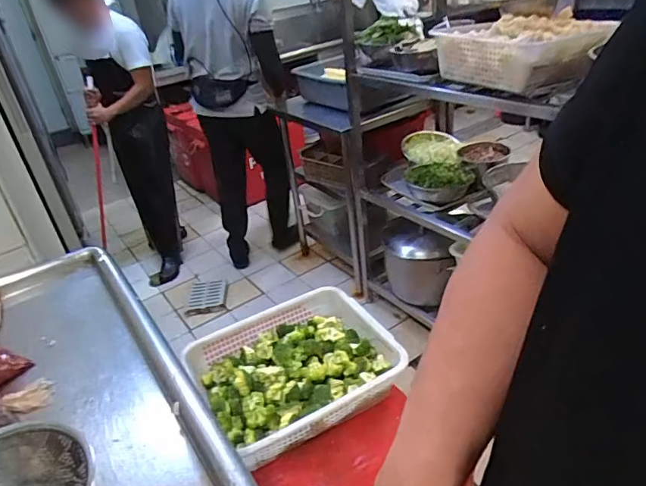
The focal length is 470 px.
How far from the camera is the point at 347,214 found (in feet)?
7.227

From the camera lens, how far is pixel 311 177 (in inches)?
78.62

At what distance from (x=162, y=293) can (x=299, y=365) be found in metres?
1.385

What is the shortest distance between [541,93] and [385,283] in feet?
3.463

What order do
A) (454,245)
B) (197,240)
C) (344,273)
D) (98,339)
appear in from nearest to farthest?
(98,339)
(454,245)
(344,273)
(197,240)

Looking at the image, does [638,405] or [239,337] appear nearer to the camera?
[638,405]

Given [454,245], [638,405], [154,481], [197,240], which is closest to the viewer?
[638,405]

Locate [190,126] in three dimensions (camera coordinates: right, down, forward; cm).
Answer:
(-75.8, -66.6, 269.0)

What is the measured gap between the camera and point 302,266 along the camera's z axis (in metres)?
2.335

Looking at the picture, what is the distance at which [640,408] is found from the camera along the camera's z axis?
0.337m

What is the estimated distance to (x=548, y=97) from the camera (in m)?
1.132

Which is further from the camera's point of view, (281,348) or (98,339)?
(281,348)

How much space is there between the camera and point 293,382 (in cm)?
98.2

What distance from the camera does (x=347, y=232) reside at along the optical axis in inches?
88.54

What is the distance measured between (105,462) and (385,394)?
55.7 cm

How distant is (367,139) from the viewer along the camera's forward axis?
70.00 inches

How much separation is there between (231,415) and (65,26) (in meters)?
1.596

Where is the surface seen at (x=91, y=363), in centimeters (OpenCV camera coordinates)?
(-42.3, 22.0, 85.0)

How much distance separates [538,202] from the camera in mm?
343

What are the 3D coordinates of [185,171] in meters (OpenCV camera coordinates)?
(-0.825, -0.425, 2.814)

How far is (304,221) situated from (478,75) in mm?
1263

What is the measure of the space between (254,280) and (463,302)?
193.9cm

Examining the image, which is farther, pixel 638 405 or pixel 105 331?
pixel 105 331
